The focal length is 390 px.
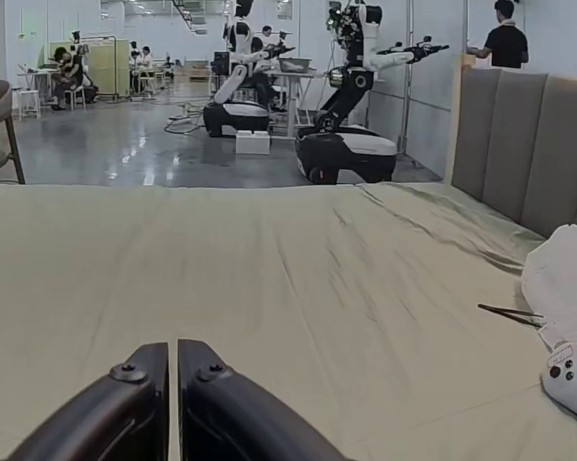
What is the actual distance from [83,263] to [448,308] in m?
0.574

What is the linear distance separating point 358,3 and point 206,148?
1.949 m

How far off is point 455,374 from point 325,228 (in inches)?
16.85

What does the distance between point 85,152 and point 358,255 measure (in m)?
3.420

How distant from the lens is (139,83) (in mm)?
6479

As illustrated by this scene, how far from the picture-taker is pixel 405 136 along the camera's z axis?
11.628ft

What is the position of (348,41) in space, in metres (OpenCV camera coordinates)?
(0.475, -1.281, 2.539)

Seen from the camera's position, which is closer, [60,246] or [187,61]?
[60,246]

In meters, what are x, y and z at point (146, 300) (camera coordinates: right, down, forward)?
(-0.191, 0.101, 0.516)

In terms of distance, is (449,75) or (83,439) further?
(449,75)

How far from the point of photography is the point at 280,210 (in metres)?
0.886

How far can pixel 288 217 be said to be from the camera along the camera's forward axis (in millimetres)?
854

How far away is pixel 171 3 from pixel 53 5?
7.524 feet

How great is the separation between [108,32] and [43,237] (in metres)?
7.277

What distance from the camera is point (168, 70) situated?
257.59 inches

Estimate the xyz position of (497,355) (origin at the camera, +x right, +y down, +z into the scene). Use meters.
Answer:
(0.282, 0.167, 0.473)

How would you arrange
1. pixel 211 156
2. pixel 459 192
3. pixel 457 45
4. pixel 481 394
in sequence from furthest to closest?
pixel 211 156 → pixel 457 45 → pixel 459 192 → pixel 481 394

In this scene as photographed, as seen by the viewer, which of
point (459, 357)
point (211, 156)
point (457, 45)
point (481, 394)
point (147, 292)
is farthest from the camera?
point (211, 156)

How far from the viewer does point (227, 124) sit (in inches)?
155.44

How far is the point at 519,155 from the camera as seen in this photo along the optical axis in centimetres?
85.1

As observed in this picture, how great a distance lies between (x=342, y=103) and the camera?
8.756 ft

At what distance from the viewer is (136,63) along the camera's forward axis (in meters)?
6.373

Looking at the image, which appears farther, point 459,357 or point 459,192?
point 459,192
